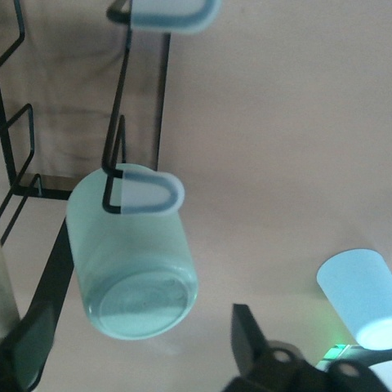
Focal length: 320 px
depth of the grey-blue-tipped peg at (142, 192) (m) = 0.12
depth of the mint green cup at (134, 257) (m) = 0.15
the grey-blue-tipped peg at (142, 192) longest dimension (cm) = 9
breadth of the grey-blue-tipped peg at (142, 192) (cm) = 6
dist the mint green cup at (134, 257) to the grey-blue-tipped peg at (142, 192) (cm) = 4
